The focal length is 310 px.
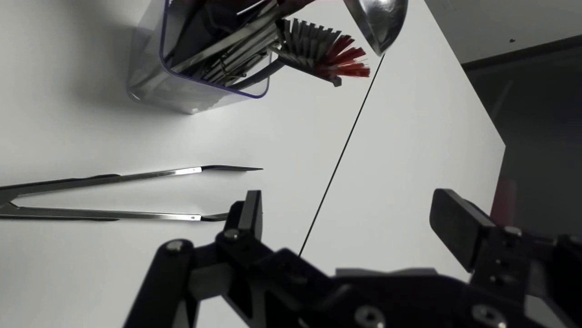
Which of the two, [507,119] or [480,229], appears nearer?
[480,229]

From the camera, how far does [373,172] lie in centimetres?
67.0

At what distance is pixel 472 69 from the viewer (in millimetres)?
2114

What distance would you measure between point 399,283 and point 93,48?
404 millimetres

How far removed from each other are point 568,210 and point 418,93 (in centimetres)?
132.1

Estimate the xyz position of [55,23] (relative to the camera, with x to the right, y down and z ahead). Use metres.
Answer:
(-0.248, -0.150, 0.335)

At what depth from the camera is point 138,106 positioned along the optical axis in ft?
1.264

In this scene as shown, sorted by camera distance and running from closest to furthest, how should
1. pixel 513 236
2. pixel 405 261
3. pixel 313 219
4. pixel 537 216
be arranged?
pixel 513 236 → pixel 313 219 → pixel 405 261 → pixel 537 216

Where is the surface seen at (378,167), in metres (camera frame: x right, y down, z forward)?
(0.203, 0.008, 0.682)

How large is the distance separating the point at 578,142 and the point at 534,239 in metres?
2.046

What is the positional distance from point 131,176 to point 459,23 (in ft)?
6.272

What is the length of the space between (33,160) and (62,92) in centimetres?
7.7

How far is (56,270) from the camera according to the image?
1.099ft

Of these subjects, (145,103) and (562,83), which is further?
(562,83)

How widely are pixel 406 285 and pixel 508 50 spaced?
213.7 centimetres

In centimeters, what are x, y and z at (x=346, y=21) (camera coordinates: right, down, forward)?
(12.0, -28.2, 61.7)

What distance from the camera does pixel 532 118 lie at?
5.929ft

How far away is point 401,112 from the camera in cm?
73.6

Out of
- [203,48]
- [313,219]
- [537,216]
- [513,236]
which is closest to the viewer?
[513,236]

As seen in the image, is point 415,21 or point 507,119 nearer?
point 415,21

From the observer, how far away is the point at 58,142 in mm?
336

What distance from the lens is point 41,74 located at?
12.90 inches

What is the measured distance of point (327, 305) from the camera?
7.5cm
